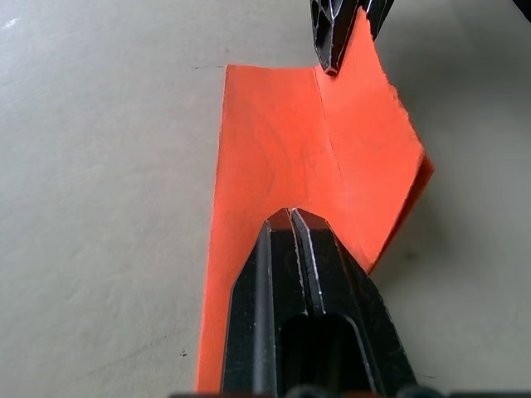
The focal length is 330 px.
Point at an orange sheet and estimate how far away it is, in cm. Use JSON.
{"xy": [314, 141], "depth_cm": 12.6}
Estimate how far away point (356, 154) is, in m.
0.119
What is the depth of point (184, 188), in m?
0.111
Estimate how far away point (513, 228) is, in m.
0.110
